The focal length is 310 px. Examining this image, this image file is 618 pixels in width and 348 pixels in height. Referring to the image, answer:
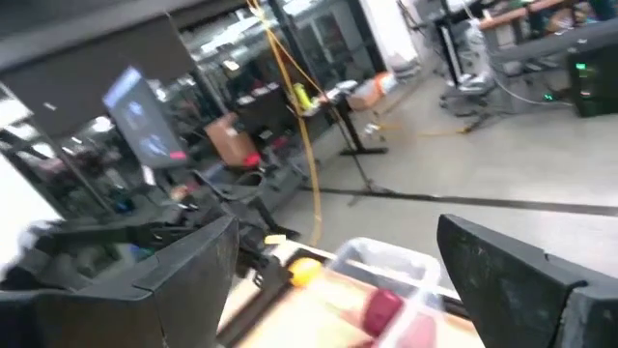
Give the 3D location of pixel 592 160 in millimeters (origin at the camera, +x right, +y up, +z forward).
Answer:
(1760, 90, 1965)

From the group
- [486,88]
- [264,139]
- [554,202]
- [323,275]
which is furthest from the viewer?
[486,88]

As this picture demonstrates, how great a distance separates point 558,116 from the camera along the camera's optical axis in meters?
2.582

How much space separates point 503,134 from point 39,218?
13.376 ft

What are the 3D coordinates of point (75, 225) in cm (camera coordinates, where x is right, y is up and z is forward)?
(-40.5, -8.5, 52.2)

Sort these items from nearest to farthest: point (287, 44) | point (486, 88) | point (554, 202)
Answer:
point (554, 202) < point (486, 88) < point (287, 44)

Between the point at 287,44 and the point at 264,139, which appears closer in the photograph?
the point at 264,139

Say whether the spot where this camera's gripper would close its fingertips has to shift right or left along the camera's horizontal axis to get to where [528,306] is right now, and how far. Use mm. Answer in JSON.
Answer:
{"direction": "right", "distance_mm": 36}

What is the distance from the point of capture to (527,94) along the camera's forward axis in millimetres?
3042

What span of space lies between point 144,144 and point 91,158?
97.16 inches

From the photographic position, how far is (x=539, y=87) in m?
3.007

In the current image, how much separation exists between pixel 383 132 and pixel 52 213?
3.606m

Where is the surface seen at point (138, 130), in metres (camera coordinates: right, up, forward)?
(-0.676, 0.172, 1.185)

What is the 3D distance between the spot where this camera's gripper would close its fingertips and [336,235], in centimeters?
252.5

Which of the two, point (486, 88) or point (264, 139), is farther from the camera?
point (486, 88)

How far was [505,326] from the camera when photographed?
0.075 meters

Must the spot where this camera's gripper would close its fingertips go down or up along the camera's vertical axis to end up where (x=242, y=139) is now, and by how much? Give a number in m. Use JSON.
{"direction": "up", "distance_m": 0.313}

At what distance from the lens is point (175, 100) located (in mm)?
3379

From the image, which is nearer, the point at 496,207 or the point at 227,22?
the point at 496,207

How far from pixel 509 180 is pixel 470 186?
252 mm

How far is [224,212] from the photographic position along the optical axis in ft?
1.692

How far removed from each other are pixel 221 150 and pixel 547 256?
2.806 m

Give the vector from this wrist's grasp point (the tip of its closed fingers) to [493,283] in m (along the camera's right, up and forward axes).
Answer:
(0.035, -0.009, -0.031)

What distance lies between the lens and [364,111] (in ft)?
16.926

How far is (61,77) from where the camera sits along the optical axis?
280.6cm

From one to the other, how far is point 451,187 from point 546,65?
1651mm

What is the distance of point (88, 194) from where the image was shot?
3.021 metres
